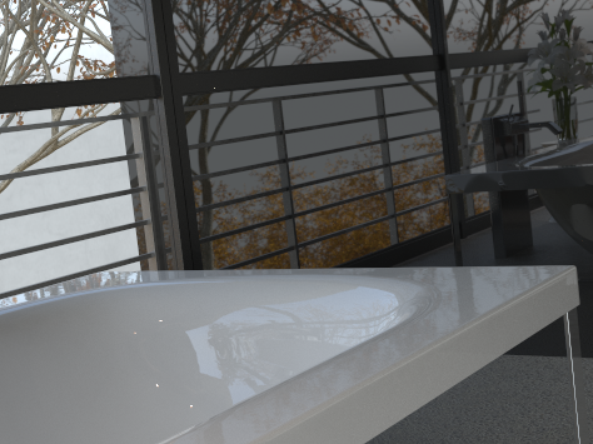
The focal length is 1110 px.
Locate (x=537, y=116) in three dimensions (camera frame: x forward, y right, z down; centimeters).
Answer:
(360, 75, -33)

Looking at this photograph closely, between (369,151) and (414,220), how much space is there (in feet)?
0.94

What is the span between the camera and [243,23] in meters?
4.11

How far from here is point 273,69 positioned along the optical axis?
13.4ft

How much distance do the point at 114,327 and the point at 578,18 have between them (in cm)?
176

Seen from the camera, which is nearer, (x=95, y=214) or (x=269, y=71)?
(x=269, y=71)

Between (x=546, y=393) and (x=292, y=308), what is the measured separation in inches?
41.9

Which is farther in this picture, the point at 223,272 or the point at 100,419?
the point at 223,272

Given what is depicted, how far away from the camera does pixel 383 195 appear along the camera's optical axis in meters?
3.92

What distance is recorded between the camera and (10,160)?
5311 millimetres

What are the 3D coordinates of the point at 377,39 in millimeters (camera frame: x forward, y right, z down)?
(3840, 272, -625)

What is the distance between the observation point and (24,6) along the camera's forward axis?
19.6 metres

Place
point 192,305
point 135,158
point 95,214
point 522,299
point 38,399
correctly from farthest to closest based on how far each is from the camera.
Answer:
point 135,158 > point 95,214 > point 192,305 > point 38,399 > point 522,299

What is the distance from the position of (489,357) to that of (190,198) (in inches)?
98.7

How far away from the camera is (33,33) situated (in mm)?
17220

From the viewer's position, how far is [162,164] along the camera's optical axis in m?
8.35

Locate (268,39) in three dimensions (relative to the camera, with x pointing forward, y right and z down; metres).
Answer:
(4.06, -0.10, -0.67)

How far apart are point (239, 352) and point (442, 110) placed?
1466 mm

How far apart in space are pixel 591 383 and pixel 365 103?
3.95ft

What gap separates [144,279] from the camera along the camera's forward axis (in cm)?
284

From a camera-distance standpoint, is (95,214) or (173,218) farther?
(95,214)

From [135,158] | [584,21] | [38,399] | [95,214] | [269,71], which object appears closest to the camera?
[38,399]

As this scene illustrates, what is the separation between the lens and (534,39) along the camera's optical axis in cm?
357
